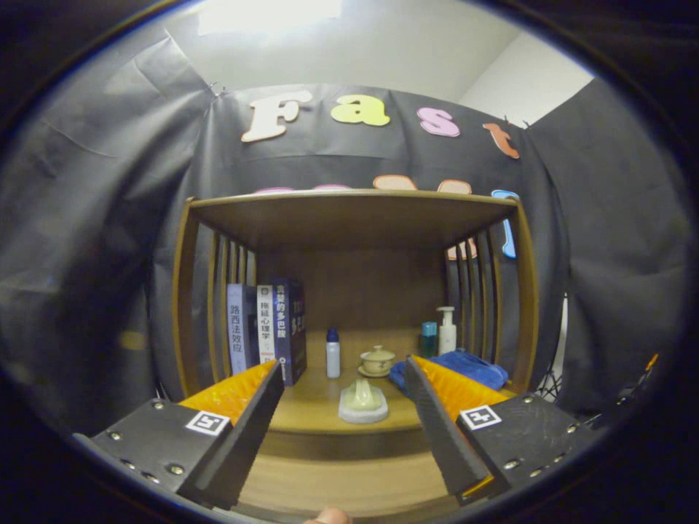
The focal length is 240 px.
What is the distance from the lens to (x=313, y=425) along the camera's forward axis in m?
0.273

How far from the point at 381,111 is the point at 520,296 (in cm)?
102.5

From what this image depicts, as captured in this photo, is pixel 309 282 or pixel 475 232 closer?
pixel 475 232

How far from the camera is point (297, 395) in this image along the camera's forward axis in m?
0.386

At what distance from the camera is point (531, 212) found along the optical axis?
31.82 inches

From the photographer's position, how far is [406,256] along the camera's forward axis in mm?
651

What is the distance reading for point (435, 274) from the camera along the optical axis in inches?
25.36

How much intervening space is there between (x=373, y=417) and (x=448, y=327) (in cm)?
33.1

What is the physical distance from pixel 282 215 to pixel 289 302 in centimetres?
19.9

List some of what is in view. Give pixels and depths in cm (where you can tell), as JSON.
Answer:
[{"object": "person", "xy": [328, 516]}, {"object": "lidded teacup", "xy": [376, 360], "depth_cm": 47.4}, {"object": "cabinet", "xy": [346, 477]}, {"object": "blue cap", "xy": [333, 335], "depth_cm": 51.2}, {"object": "countertop", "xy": [317, 407], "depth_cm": 33.6}, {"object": "blue cloth", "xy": [471, 367], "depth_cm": 36.0}]

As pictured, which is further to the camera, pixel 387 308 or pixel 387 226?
pixel 387 308

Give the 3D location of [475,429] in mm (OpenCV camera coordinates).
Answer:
(45, 66, 54)

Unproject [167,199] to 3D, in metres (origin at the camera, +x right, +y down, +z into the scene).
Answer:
(-0.605, -0.252, 0.602)

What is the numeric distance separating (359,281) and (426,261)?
0.659ft

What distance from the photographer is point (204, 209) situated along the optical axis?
329mm

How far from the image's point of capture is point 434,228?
0.461m

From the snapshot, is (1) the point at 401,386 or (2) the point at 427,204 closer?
(2) the point at 427,204

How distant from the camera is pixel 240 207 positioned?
0.340 m
